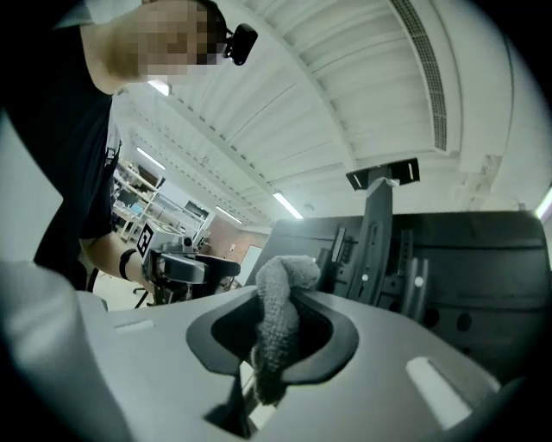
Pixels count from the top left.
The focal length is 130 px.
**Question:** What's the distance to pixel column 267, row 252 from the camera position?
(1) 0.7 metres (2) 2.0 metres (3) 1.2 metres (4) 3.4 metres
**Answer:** 1

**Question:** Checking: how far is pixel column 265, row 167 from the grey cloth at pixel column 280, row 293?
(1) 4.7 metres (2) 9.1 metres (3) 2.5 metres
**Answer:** 3

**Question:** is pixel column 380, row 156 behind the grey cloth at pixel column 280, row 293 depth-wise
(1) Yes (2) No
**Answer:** 1

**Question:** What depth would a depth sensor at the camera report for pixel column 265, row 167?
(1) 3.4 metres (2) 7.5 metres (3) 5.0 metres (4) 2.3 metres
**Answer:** 4

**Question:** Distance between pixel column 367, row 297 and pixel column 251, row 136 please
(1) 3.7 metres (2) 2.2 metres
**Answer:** 2

